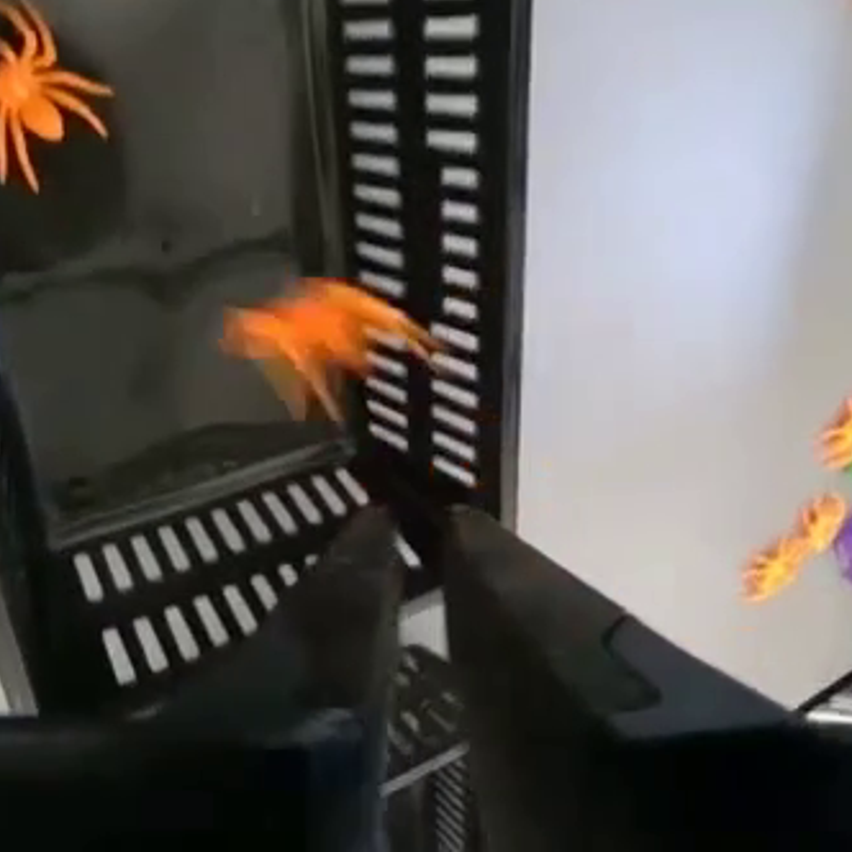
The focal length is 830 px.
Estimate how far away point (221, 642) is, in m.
0.175
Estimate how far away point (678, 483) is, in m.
0.307
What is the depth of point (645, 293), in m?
0.260
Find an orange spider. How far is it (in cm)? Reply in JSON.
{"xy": [301, 337], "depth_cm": 21.1}
